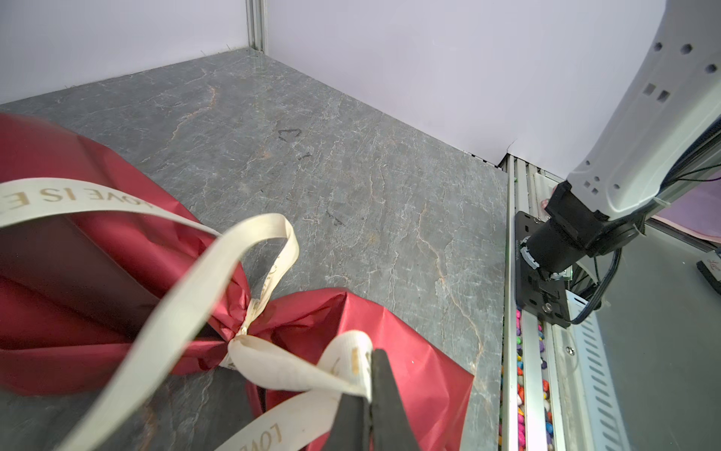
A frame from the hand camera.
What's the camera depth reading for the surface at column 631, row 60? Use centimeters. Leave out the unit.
46.6
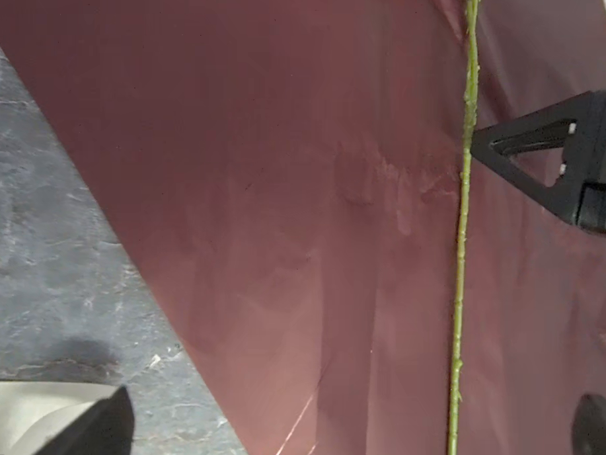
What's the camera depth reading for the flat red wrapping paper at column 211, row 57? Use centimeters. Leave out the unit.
23.5
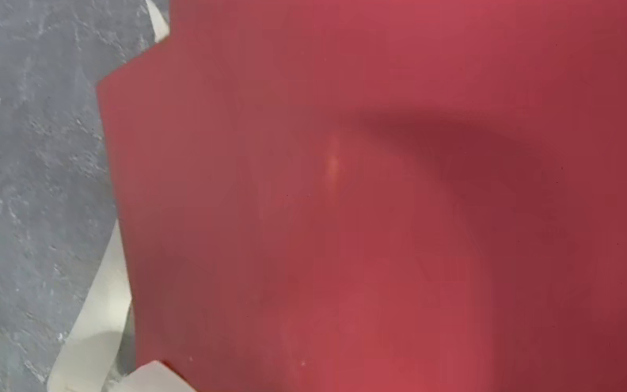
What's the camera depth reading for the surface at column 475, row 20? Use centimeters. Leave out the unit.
10.6
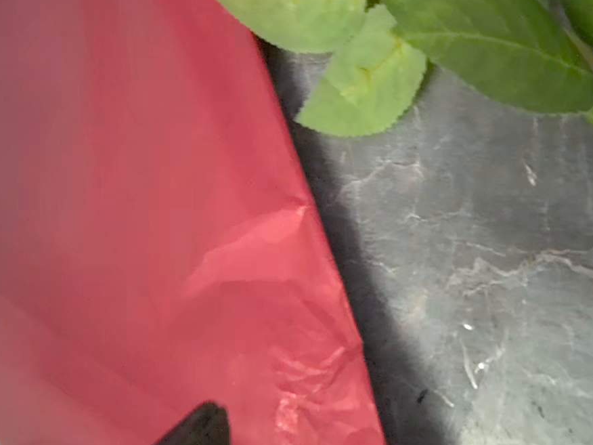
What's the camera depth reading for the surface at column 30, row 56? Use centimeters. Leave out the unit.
33.3
